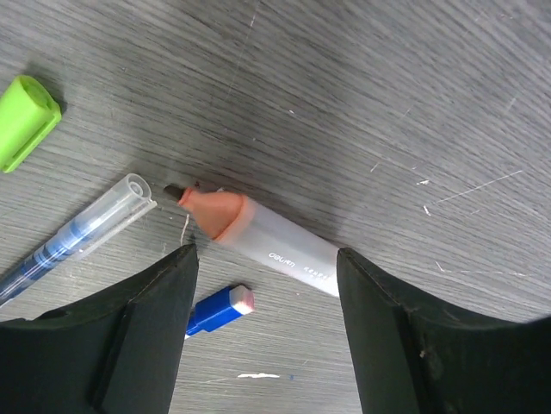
What is the depth value of the point at column 368, row 181?
[A] 256 mm
[B] 141 mm
[B]
What's the distance to the point at column 403, row 345 from the camera position?
[A] 73 mm
[B] 146 mm
[A]
So how far is the point at column 96, row 27 from the point at column 403, row 345?
[A] 113 mm
[B] 162 mm
[A]
Does the point at column 548, row 158 appear closer to the camera than the point at column 134, row 374 in this picture?
[A] No
[B] Yes
[A]
Estimate the distance that separates the point at column 368, row 181 and the point at column 162, row 293.
[A] 91 mm
[B] 171 mm
[C] 48 mm
[D] 25 mm
[A]
Distance of the point at column 162, row 293 from the lens?
[A] 101 mm
[B] 64 mm
[C] 40 mm
[D] 161 mm
[A]
How far is the point at column 36, row 292 from where the picture was taken?
[A] 75 mm
[B] 329 mm
[C] 157 mm
[D] 688 mm
[C]
Estimate depth: the point at column 96, row 27.
[A] 55 mm
[B] 257 mm
[C] 154 mm
[D] 92 mm
[D]
